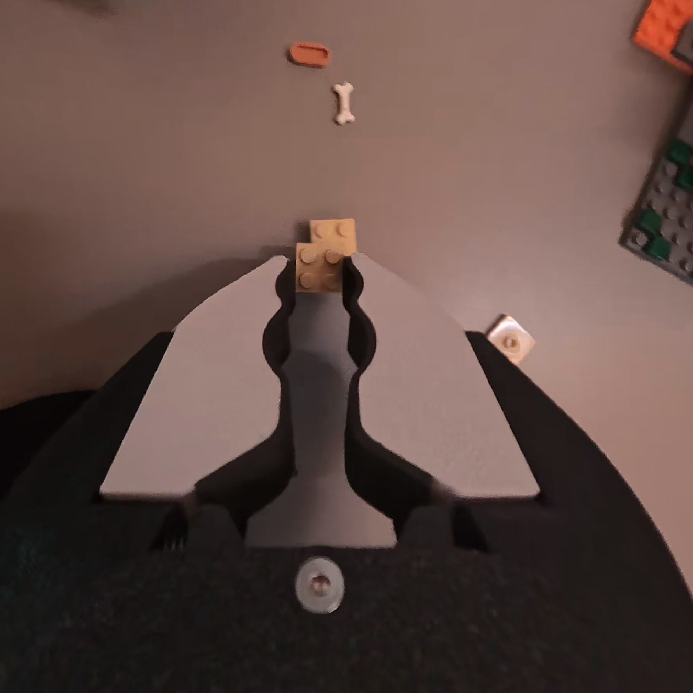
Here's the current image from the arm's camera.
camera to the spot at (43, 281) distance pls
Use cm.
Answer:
approx. 14.1 centimetres
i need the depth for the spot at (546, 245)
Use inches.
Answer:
approx. 6.8 inches
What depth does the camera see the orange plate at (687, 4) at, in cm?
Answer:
approx. 16.6 centimetres
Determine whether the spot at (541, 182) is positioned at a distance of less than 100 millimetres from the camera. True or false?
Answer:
false
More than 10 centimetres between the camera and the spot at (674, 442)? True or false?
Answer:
true
